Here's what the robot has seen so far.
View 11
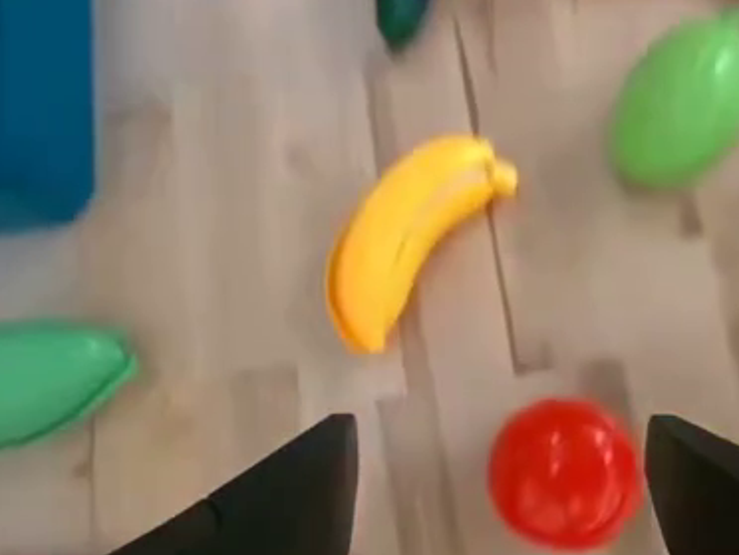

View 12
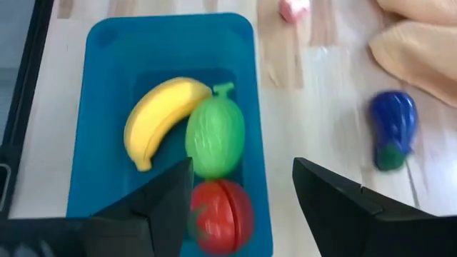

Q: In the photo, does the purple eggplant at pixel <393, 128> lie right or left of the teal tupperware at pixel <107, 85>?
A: right
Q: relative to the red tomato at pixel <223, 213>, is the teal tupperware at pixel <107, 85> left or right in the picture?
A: left
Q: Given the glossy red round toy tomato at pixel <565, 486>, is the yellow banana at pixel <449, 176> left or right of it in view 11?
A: left
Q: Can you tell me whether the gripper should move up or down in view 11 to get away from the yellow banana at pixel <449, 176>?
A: down
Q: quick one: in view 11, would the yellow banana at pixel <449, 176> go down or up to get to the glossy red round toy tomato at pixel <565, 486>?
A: down
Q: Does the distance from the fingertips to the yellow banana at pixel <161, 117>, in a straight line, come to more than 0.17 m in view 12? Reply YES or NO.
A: NO
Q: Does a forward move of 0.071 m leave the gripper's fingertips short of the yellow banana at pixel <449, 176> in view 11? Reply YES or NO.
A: YES
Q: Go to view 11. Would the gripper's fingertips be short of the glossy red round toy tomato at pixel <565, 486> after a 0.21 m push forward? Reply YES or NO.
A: NO
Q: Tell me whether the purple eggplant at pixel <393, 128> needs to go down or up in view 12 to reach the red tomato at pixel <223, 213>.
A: down
